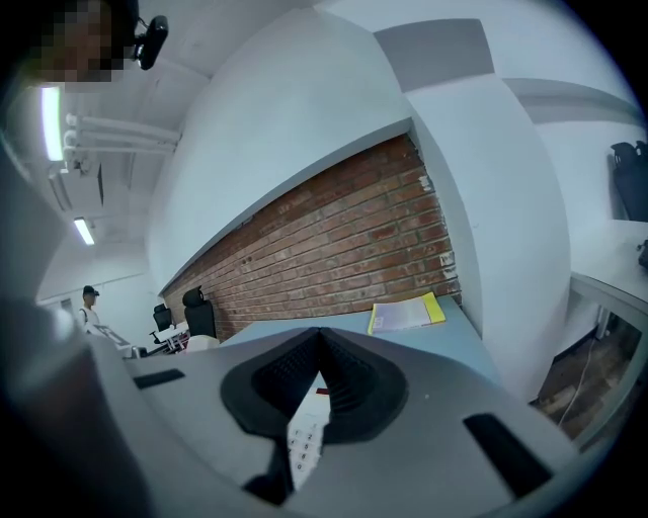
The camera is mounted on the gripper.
### How far is the point at (461, 282) from me, looking through this camera? [inches] A rough figure will do. Use a full sentence.
The image puts the point at (461, 282) at a depth of 18 inches.

### Could you estimate how far the point at (359, 309) is from the camera? [inches] A rough figure will do. Use a full sentence.
The z-distance from the camera to the point at (359, 309) is 27 inches.

### Is the point at (422, 307) farther from the camera than the point at (357, 347), or is it the other way around? Use a full sentence.
In this photo, of the point at (422, 307) and the point at (357, 347), the more distant one is the point at (422, 307).

### Quick one: depth of the point at (265, 227)? [inches] A rough figure will do. Tell me briefly.
The depth of the point at (265, 227) is 34 inches.

### How far is the point at (333, 117) from me, looking through this camera? [inches] A rough figure will do. Use a full sentence.
The distance from the camera to the point at (333, 117) comes out to 18 inches.

